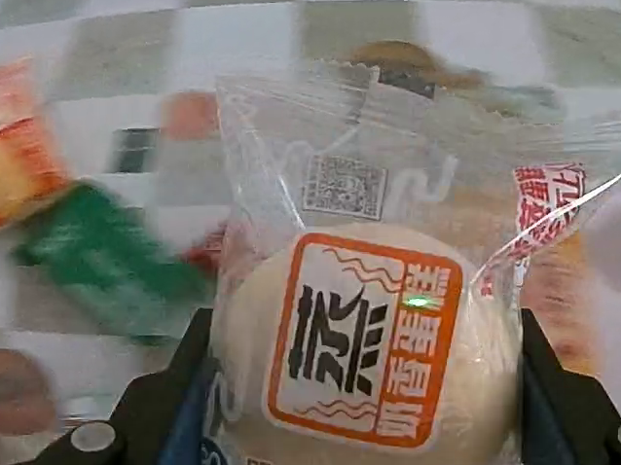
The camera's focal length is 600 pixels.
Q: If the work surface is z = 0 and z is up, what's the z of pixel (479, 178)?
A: about 154 mm
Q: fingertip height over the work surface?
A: about 111 mm
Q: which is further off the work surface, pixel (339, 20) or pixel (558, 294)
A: pixel (558, 294)
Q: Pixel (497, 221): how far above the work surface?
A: about 154 mm
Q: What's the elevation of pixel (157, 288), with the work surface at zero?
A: about 26 mm
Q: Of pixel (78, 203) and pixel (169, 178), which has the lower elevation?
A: pixel (169, 178)
